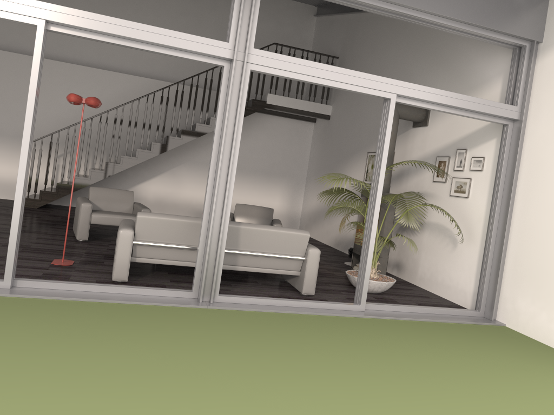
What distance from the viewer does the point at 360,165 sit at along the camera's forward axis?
29.5ft

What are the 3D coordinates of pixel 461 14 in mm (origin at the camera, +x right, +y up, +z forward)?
(1869, 1763, 4849)

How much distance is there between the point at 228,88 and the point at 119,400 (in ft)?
9.11

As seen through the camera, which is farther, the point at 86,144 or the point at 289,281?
the point at 86,144

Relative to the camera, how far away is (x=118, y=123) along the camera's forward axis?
34.2 ft

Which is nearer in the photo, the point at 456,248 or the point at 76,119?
the point at 456,248

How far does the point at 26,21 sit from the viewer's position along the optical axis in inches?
150

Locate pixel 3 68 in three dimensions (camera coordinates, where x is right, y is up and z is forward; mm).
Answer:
(-5557, 2442, 9741)

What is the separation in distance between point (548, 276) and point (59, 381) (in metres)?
4.38

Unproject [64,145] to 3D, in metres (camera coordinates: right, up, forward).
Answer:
(-4.51, 0.93, 10.15)

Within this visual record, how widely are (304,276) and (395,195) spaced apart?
1887mm

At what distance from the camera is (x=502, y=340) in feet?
15.0

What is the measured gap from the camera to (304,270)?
5.15m

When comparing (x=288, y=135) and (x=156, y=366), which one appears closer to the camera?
(x=156, y=366)

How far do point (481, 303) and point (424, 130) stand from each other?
9.11 feet

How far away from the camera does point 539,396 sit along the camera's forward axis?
3263 millimetres

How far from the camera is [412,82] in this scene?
7579mm

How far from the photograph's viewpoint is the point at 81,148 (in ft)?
30.6

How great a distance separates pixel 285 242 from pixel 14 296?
8.33ft

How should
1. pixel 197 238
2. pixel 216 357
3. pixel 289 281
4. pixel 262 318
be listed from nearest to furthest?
pixel 216 357 < pixel 262 318 < pixel 197 238 < pixel 289 281

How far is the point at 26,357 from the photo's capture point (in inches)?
108

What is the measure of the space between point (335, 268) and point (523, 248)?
2847 millimetres

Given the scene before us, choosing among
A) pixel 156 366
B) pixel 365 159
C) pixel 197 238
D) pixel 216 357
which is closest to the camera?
pixel 156 366
